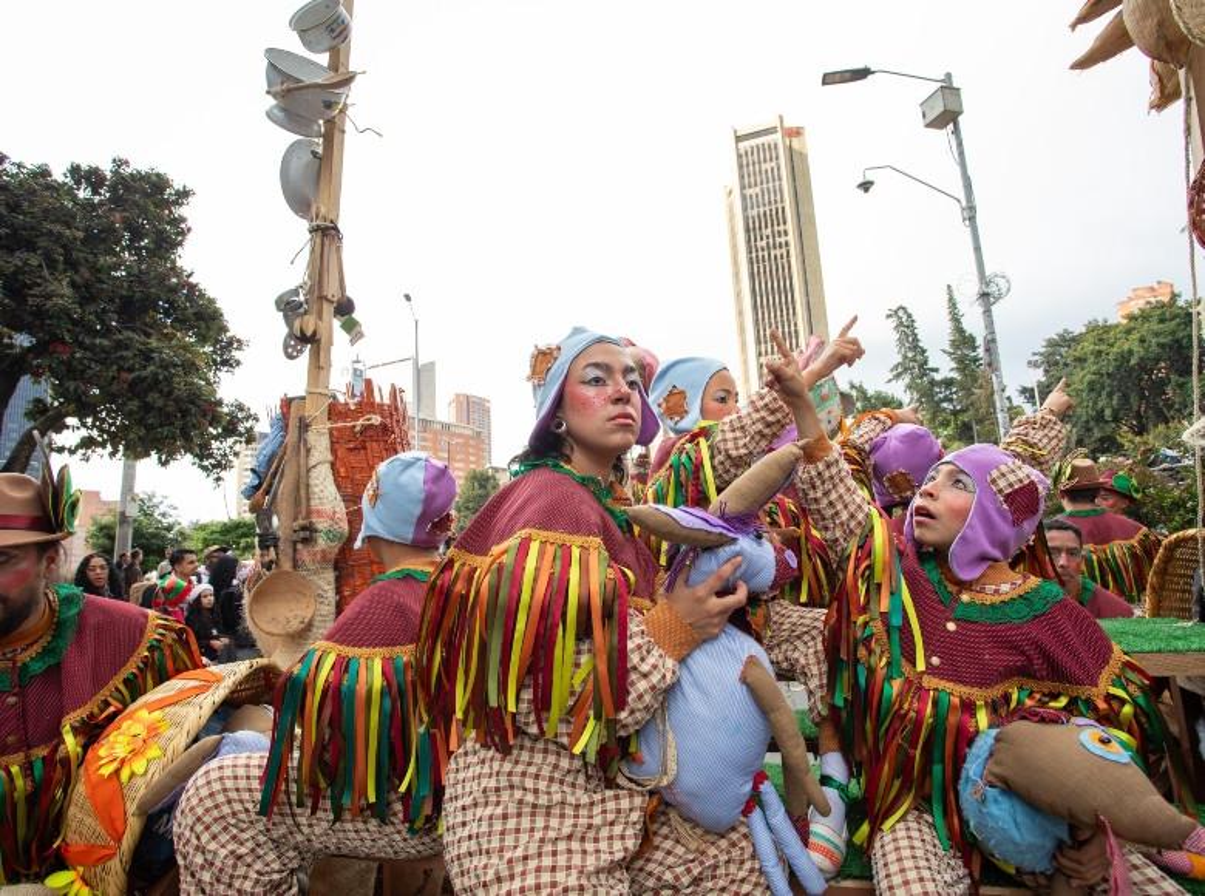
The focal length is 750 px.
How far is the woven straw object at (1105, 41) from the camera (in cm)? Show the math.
Edges: (1122, 11), (1071, 69)
Real size ≈ 31.4 cm
Size in the image = √((1122 − 1071)² + (69 − 11)²) = 77 px
Depth = focal length × real size / size in the image = 750 × 31.4 / 77 = 305.8 cm
